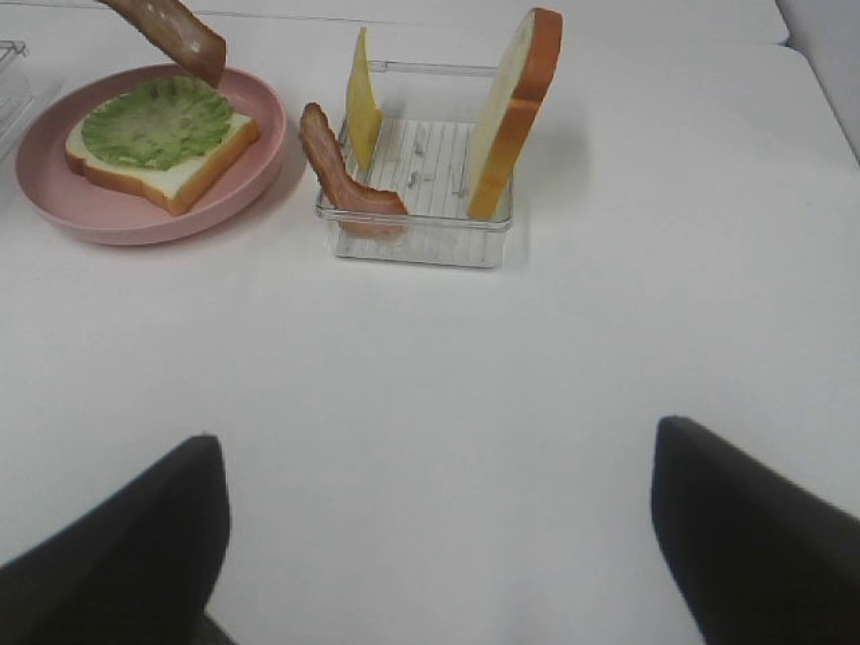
Copying the photo's arrangement of the bacon strip at 351,195 and the bread at 527,67 onto a shelf, which side would the bacon strip at 351,195 occupy, left or right?
Left.
Tracing a straight line with your finger from the bread at 527,67 toward the bacon strip at 351,195, do you move left or right?
Left.
Which is nearer to bumping into the bottom border of the picture: the bacon strip at 351,195 or the bread at 527,67?
The bacon strip.
